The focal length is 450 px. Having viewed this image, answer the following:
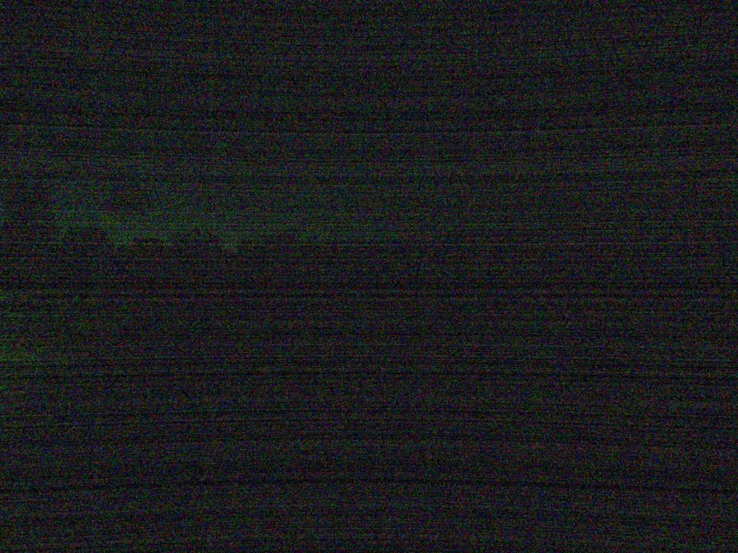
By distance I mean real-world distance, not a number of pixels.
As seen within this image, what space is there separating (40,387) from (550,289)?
49969 millimetres

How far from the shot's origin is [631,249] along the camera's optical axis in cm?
5027

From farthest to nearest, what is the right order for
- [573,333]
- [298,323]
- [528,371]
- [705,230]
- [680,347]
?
[705,230], [298,323], [573,333], [680,347], [528,371]

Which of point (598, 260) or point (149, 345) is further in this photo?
point (598, 260)

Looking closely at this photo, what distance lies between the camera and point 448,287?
63226 mm

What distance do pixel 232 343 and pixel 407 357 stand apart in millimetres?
5508

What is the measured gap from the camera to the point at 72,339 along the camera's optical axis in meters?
13.3

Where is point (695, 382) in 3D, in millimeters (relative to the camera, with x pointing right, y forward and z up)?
(5592, 7941, -1749)

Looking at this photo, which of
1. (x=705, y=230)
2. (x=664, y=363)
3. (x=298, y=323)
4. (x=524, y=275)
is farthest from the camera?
(x=524, y=275)

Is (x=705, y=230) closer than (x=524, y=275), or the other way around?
(x=705, y=230)

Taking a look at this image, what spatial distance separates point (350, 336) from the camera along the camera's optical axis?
14791 mm

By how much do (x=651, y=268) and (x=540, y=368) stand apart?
45.1m

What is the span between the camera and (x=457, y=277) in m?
61.6

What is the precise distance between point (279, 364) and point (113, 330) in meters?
11.7

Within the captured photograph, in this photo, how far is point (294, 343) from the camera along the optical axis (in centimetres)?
1298

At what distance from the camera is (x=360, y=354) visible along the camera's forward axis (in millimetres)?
10976

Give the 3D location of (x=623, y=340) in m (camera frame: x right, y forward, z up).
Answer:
(7.28, 13.20, -1.77)

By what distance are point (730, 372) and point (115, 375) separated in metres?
11.3

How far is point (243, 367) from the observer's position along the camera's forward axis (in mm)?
8109

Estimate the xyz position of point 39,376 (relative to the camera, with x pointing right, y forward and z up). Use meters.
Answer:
(-5.86, 7.83, -1.72)

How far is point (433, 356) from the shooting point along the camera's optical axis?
34.5 feet

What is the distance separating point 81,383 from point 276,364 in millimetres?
3237

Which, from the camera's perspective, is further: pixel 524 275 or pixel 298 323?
pixel 524 275
